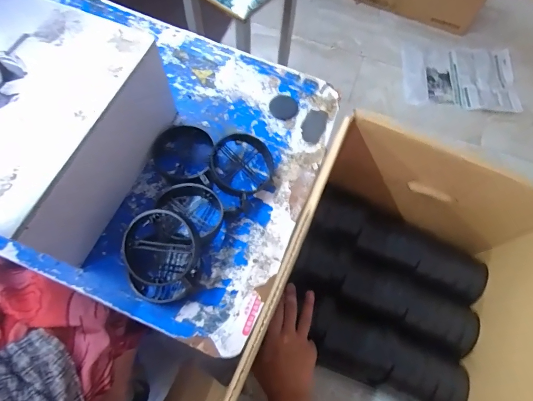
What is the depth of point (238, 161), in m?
0.513
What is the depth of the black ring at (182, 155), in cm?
54.2
